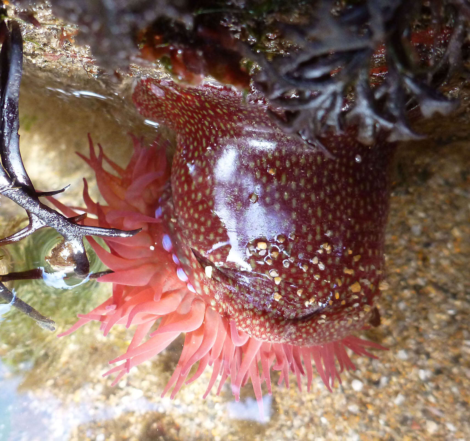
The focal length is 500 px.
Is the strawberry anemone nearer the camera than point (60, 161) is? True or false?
true

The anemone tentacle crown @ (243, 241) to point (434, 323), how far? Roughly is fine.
2 inches

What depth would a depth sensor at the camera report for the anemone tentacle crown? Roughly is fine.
4 inches

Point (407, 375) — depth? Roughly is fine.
5 inches

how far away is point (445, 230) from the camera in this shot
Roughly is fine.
5 inches

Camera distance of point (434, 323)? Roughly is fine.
5 inches

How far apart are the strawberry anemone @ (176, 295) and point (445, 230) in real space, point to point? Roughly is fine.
3 inches

